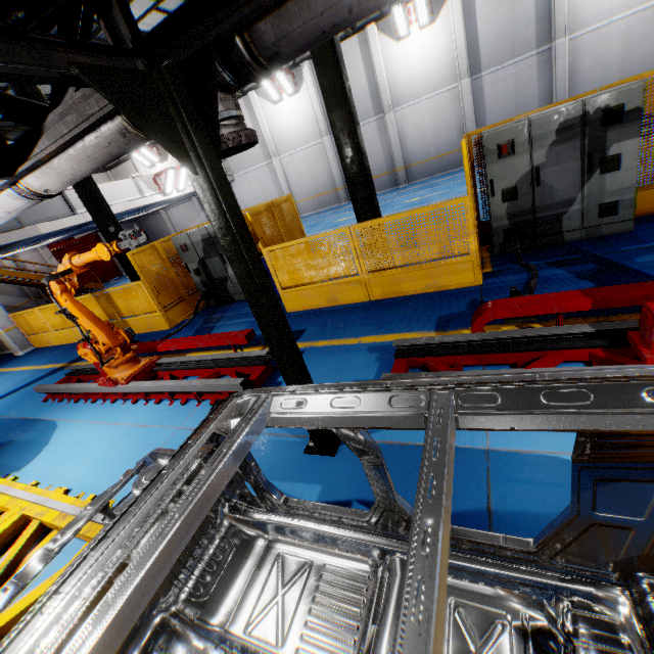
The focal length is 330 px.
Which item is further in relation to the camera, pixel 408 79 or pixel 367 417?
pixel 408 79

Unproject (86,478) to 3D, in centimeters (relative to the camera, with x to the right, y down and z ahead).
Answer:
(-320, 202, 434)

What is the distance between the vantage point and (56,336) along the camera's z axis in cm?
1186

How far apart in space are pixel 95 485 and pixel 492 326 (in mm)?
5556

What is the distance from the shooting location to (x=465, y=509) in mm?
2477

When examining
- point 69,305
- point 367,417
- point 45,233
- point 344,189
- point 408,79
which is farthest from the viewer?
point 344,189

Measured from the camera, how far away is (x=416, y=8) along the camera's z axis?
50.6ft

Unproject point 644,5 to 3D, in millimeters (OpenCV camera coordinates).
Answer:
(13114, -13283, 13516)

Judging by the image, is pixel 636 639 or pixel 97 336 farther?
pixel 97 336

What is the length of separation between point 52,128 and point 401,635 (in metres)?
3.91

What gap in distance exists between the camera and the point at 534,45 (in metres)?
15.2

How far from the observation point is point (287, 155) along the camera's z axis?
21797 millimetres

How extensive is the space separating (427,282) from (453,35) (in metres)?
17.2

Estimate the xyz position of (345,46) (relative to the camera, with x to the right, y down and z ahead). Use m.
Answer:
(1.02, -15.17, 17.69)

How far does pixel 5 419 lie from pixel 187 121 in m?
8.63

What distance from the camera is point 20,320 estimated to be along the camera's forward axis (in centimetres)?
1225

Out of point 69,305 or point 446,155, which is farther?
point 446,155

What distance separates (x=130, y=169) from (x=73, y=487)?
99.5 feet

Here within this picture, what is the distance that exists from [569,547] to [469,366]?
2.51 metres

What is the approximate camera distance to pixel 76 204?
14.5 meters

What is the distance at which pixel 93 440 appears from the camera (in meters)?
5.15

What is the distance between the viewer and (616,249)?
515 centimetres

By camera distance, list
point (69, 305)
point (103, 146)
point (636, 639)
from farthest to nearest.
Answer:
point (69, 305) → point (103, 146) → point (636, 639)
